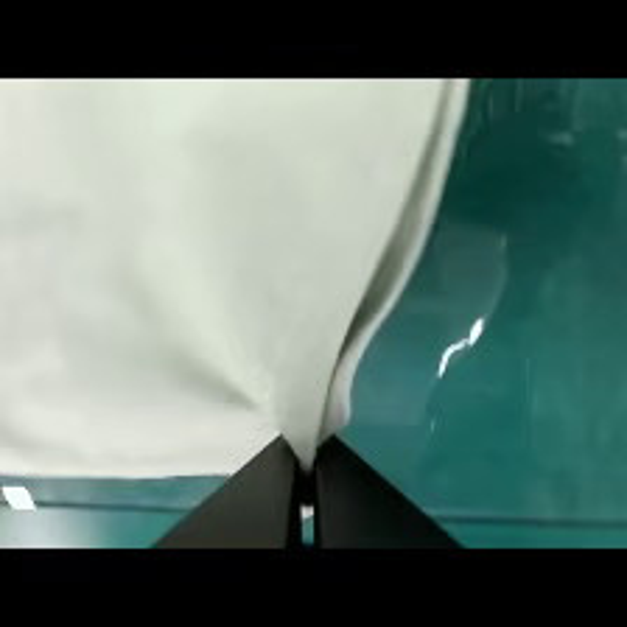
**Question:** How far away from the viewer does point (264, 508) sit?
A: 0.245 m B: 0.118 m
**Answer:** B

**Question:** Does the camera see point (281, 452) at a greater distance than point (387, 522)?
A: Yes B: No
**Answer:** A

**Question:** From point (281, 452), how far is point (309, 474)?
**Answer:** 0.011 m

